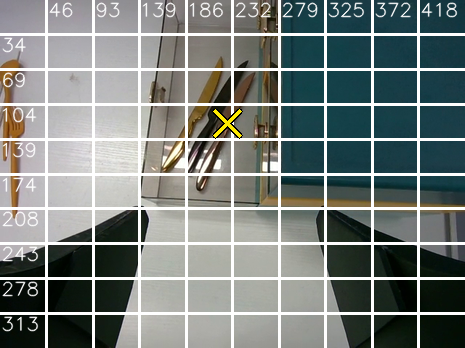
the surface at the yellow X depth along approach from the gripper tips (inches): 11
